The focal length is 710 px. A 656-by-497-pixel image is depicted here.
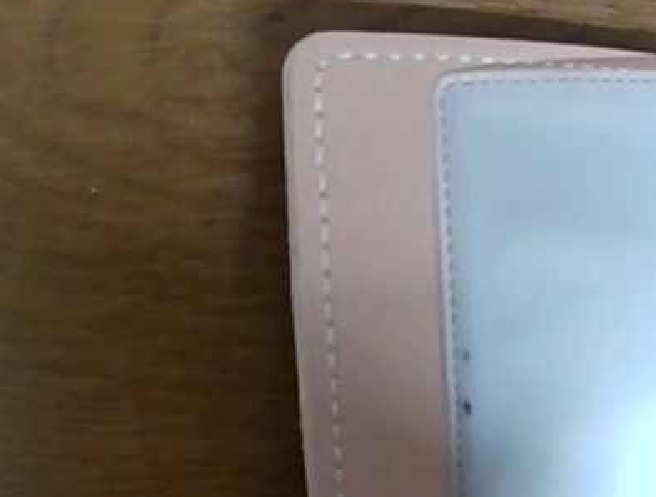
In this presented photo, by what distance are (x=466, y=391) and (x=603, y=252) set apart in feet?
0.082

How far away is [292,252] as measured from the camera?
8.4 centimetres

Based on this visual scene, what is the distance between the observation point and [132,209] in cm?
8.2

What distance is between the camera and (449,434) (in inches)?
3.31

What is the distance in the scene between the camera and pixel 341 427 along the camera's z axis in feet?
0.272

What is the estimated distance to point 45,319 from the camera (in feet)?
0.265

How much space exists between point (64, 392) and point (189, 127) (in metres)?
0.036

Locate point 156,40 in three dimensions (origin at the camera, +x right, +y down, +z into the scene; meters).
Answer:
(-0.021, -0.025, 0.082)

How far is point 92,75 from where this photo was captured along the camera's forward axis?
0.081 meters

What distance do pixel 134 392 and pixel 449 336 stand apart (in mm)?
39

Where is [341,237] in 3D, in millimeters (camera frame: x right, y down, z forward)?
(2, -1, 83)

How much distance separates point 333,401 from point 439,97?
39 millimetres

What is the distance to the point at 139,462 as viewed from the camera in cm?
8.3

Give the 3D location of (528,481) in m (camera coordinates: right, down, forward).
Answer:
(0.026, 0.030, 0.085)

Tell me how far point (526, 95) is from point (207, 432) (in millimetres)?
58

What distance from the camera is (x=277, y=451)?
86mm

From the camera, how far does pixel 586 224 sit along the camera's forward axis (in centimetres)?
8.5

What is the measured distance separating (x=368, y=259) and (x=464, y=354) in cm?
1.7
